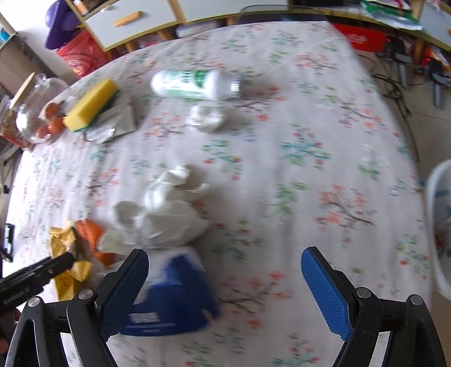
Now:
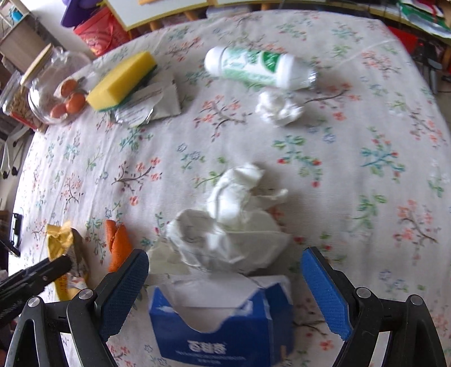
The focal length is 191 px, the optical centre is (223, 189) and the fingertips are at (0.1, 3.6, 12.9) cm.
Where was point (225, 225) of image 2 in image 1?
[152, 212]
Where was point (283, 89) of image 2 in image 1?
[215, 101]
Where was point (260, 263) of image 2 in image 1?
[174, 239]
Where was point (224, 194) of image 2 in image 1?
[156, 190]
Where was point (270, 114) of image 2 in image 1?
[198, 124]
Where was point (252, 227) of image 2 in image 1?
[170, 212]
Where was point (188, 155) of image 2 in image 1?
[138, 163]
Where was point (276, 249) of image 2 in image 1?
[188, 229]
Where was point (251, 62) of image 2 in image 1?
[185, 82]
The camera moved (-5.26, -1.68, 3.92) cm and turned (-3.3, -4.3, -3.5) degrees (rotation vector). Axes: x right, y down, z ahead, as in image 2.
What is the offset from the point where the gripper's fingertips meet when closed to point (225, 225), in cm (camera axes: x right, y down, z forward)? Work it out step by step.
Same point in image 1: (152, 212)
Lens distortion: too large to triangulate
Estimated depth ≈ 12.8 cm
Right of the camera = (x − centre x) × depth ÷ focal length = (225 − 223) × 12.8 ÷ 191 = 0.1 cm
Down from the camera = (y − centre y) × depth ÷ focal length = (225 − 189) × 12.8 ÷ 191 = 2.4 cm
From the fingertips = (right, down, depth) − fingertips = (0.1, 2.4, 12.8) − (0.1, 3.6, 12.9) = (0.0, -1.2, -0.1) cm
Is that point where the fingertips would close? maybe
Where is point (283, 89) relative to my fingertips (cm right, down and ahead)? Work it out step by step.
Same point in image 1: (215, 101)
Lens distortion: too large to triangulate
Estimated depth ≈ 17.1 cm
Right of the camera ≈ 6.2 cm
Down from the camera ≈ -10.2 cm
From the fingertips = (right, down, depth) − fingertips = (6.2, -10.2, 17.1) − (0.1, 3.6, 12.9) = (6.1, -13.8, 4.2) cm
Is that point where the fingertips would close? no
